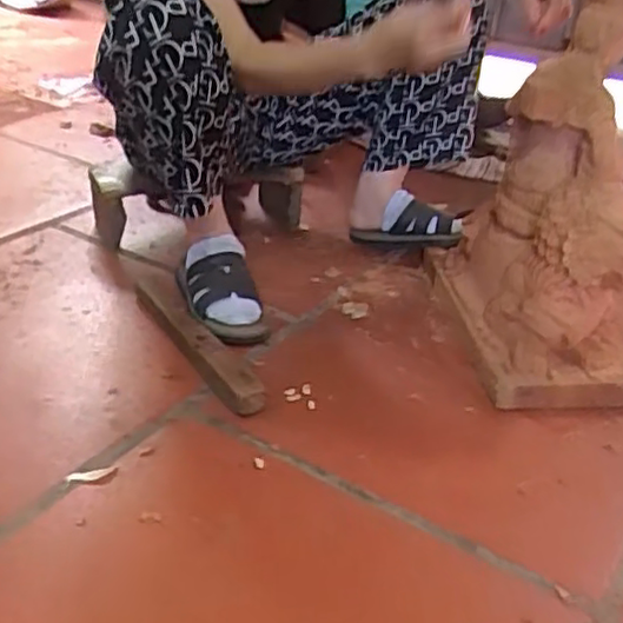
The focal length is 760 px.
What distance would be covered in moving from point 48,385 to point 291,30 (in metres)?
0.667

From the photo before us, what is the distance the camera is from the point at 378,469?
0.832 meters

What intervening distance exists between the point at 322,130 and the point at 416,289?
304mm

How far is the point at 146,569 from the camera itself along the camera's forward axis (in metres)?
0.708

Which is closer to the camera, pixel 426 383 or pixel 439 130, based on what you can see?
pixel 426 383

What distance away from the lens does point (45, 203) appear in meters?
1.400

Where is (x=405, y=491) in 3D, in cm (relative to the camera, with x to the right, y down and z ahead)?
(10.1, 19.3, 81.0)

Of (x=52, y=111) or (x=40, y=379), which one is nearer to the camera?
(x=40, y=379)

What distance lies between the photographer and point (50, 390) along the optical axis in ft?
3.063

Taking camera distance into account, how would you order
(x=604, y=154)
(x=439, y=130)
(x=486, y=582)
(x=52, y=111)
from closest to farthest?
(x=486, y=582) < (x=604, y=154) < (x=439, y=130) < (x=52, y=111)

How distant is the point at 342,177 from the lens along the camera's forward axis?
157.9 cm

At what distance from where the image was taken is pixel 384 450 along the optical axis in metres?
0.862

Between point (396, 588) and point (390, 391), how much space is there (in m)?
0.308

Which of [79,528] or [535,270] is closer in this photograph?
[79,528]

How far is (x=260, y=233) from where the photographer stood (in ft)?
4.325

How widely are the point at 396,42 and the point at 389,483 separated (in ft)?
1.634

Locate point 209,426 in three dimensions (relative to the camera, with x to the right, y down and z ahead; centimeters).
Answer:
(-11.9, 13.4, 89.1)

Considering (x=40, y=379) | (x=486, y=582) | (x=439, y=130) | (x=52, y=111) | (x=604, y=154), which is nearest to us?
(x=486, y=582)

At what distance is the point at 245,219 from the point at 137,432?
563 millimetres

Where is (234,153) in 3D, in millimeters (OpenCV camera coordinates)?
(-116, -239, 1169)

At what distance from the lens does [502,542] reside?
76.4 cm

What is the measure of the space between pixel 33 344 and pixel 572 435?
691 millimetres

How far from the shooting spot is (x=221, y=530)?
2.456 feet
